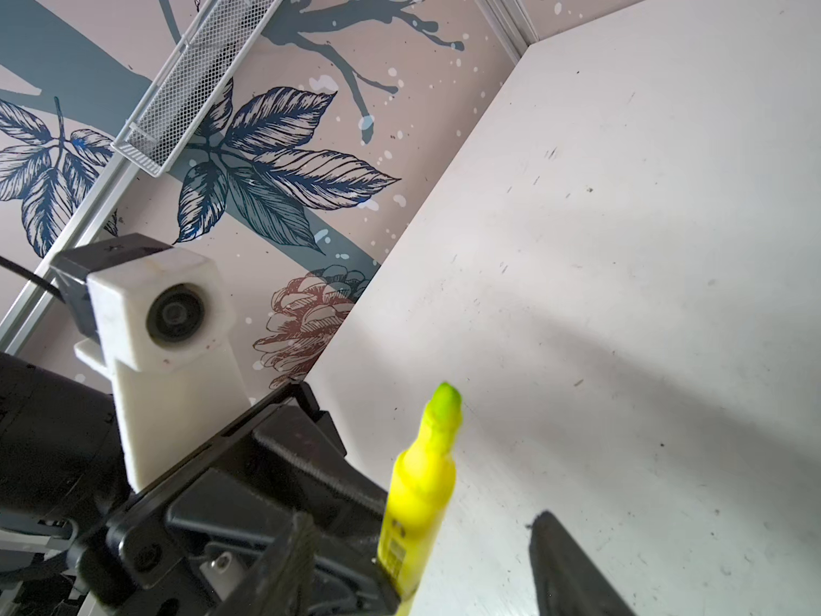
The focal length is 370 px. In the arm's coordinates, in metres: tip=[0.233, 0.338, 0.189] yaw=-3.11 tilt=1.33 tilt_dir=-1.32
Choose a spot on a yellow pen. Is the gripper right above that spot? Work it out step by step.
Yellow pen: pixel (420, 490)
Spot straight below the gripper: (419, 529)
Error right in the picture ≈ 0.012 m
Error up in the picture ≈ 0.002 m
Picture right, in the arm's axes = (cos(yaw), sin(yaw)) = (cos(-3.11), sin(-3.11)) = (-1.000, -0.032)
Picture up, in the arm's axes = (-sin(yaw), cos(yaw)) = (0.032, -1.000)
Move = error right * picture right + error up * picture up = 0.012 * (-1.000, -0.032) + 0.002 * (0.032, -1.000) = (-0.012, -0.002) m
New position = tip + move = (0.233, 0.338) + (-0.012, -0.002) = (0.221, 0.336) m
Distance to move = sqrt((-0.012)^2 + (-0.002)^2) = 0.012 m
Lined up (within 0.02 m)? 0.012 < 0.02, so yes
